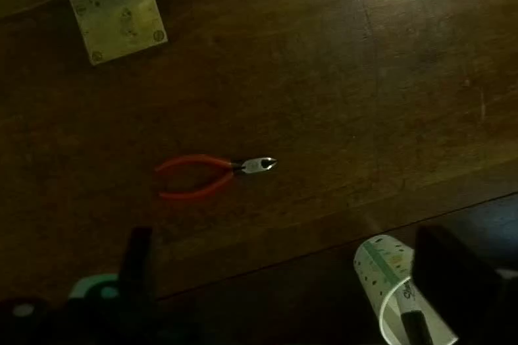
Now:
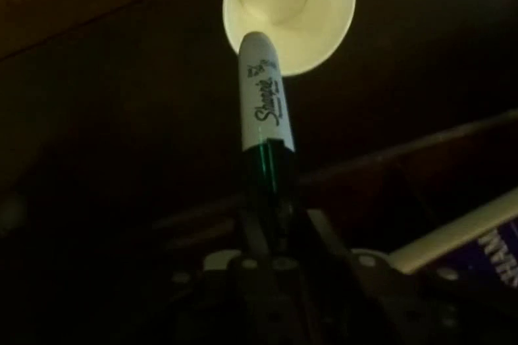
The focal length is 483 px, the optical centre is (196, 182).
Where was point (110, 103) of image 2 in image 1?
[237, 337]
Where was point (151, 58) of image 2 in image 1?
[278, 305]
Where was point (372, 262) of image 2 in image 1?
on the gripper
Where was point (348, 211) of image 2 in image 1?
out of view
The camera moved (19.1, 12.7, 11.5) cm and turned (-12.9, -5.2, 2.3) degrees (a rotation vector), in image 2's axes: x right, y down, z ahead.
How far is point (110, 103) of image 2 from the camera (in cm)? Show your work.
Same point in image 1: (237, 337)
Lens distortion: small
Without the rotation = (237, 337) rotated by (12.9, 5.2, -2.3) degrees = (283, 222)
Shift in x = 283 - 110 = 173 px
Pixels from centre = 283 - 196 = 87 px
Depth = (focal length * move right - pixels from centre * move ahead) / shift = (483 * 19.1 - 87 * 11.5) / 173 = (9225.3 - 1000.5) / 173 = 8224.8 / 173 = 47.5 cm
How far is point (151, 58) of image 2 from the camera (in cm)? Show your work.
Same point in image 1: (278, 305)
Lens distortion: small
Without the rotation = (278, 305) rotated by (12.9, 5.2, -2.3) degrees = (324, 191)
Shift in x = 324 - 151 = 173 px
Pixels from centre = 324 - 196 = 128 px
Depth = (focal length * move right - pixels from centre * move ahead) / shift = (483 * 19.1 - 128 * 11.5) / 173 = (9225.3 - 1472) / 173 = 7753.3 / 173 = 44.8 cm
